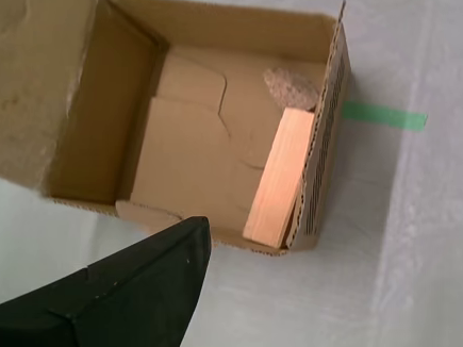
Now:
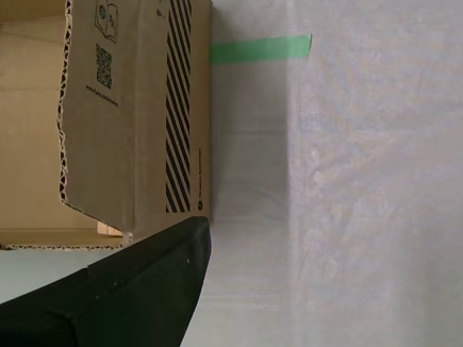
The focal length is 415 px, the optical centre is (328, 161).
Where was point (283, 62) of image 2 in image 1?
[400, 130]
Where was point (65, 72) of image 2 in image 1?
[311, 140]
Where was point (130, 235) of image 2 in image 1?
[292, 250]
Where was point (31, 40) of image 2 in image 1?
[196, 64]
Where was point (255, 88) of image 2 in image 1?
[373, 146]
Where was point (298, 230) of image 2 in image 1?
[385, 267]
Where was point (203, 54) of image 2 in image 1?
[339, 110]
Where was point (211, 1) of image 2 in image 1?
[350, 67]
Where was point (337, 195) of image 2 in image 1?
[423, 246]
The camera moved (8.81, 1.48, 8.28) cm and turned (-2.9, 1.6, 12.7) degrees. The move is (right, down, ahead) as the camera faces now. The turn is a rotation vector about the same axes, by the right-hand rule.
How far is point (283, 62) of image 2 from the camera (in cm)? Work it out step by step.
Same point in image 1: (400, 130)
Lens distortion: small
Without the rotation = (400, 130) rotated by (2.9, -1.6, -12.7) degrees = (378, 95)
Parallax in x = 378 − 283 = 95 px
Pixels from centre = 378 − 328 = 50 px
Depth = (focal length × move right − pixels from centre × move ahead) ÷ parallax = (415 × 8.81 − 50 × 8.28) ÷ 95 = (3656.15 − 414) ÷ 95 = 3242.15 ÷ 95 = 34.1 cm
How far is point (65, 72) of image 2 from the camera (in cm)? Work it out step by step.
Same point in image 1: (311, 140)
Lens distortion: small
Without the rotation = (311, 140) rotated by (2.9, -1.6, -12.7) degrees = (293, 125)
Parallax in x = 293 − 65 = 228 px
Pixels from centre = 293 − 328 = -35 px
Depth = (focal length × move right − pixels from centre × move ahead) ÷ parallax = (415 × 8.81 − (-35) × 8.28) ÷ 228 = (3656.15 − (-289.8)) ÷ 228 = 3945.95 ÷ 228 = 17.3 cm
